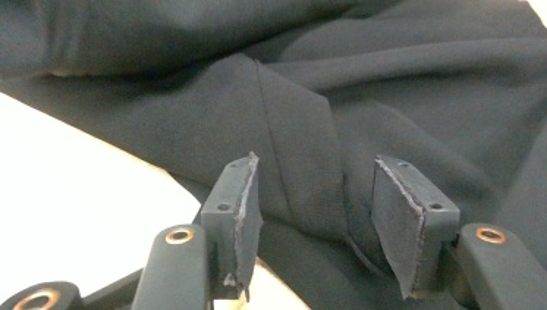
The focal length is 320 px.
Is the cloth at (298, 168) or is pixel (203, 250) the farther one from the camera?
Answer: My answer is the cloth at (298, 168).
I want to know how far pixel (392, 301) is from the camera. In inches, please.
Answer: Pixel (392, 301) sits about 3.5 in away.
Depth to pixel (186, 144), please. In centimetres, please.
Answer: Approximately 11.5 cm.
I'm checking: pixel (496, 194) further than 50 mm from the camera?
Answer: yes
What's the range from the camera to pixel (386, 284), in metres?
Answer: I'd estimate 0.092 m.
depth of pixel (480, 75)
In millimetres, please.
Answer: The depth is 149 mm.
